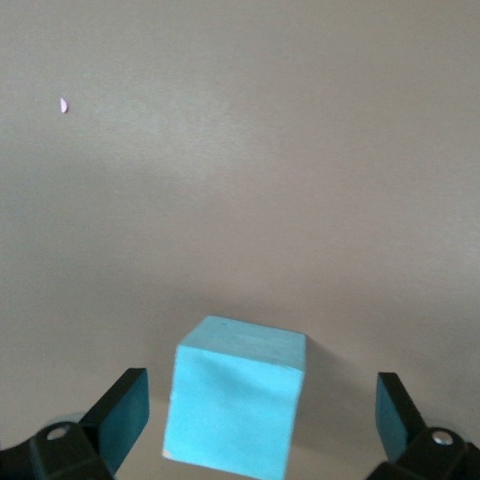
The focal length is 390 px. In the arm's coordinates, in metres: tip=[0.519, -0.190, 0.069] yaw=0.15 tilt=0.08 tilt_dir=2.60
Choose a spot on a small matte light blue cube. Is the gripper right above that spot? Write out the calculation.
Small matte light blue cube: at (238, 375)
Where the gripper would land: (267, 376)
Gap right in the picture ≈ -0.014 m
Gap up in the picture ≈ 0.000 m
Picture right, in the arm's axes = (cos(yaw), sin(yaw)) = (cos(0.15), sin(0.15)) = (0.989, 0.149)
Picture up, in the arm's axes = (-sin(yaw), cos(yaw)) = (-0.149, 0.989)
Move = gap right × picture right + gap up × picture up = -0.014 × (0.989, 0.149) + 0.000 × (-0.149, 0.989) = (-0.014, -0.002) m
Target = tip + move = (0.519, -0.190) + (-0.014, -0.002) = (0.505, -0.192) m
Distance to move = √((-0.014)² + (-0.002)²) = 0.014 m
Lined up (within 0.02 m)? 0.014 < 0.02, so yes
